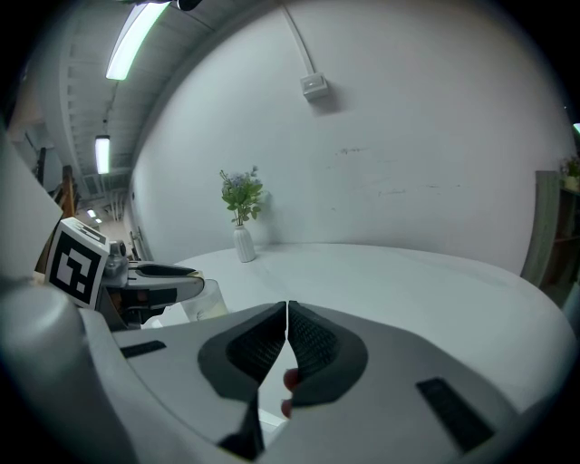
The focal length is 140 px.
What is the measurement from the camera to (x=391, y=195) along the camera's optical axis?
1.138 feet

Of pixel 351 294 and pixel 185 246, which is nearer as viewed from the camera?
pixel 351 294

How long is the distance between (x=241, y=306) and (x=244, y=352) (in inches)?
8.16

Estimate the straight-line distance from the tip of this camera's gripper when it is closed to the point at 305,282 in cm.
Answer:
19.6

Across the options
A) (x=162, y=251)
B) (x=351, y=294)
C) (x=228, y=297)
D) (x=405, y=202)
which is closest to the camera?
(x=351, y=294)

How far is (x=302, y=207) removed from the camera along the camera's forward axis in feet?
1.603

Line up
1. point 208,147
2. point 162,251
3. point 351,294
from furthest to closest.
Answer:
point 162,251
point 208,147
point 351,294

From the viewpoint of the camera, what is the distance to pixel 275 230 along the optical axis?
1.867 ft

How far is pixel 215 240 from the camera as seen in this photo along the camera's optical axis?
0.794 meters

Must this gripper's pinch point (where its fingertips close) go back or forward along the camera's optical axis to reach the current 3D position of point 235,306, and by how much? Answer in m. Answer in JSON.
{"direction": "forward", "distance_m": 0.136}

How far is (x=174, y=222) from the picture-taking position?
3.447ft

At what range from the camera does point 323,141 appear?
1.282ft

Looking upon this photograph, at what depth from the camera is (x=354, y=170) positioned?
0.377 meters

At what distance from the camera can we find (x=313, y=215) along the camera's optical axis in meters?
0.479

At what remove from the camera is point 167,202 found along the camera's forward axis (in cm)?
104.2

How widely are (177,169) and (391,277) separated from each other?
134.8 cm

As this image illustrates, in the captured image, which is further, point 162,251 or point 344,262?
point 162,251

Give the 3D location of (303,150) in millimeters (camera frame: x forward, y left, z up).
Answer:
(427, -47, 283)

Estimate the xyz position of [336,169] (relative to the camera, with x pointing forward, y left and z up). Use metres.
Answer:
(0.400, -0.150, 0.205)

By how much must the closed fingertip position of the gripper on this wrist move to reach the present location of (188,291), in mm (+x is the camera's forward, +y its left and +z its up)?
(36, 120, -21)

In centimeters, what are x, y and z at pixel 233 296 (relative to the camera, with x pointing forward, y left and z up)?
(27.4, 12.3, -14.0)

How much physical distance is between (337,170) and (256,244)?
45.6 centimetres

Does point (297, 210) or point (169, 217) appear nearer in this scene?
point (297, 210)

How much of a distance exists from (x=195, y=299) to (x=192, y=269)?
59 mm

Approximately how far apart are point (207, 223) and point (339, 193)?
30.65 inches

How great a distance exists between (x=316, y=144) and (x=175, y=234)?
56.40 inches

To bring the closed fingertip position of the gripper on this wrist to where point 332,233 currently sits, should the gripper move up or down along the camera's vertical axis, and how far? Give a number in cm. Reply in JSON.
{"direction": "up", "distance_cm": 5.3}
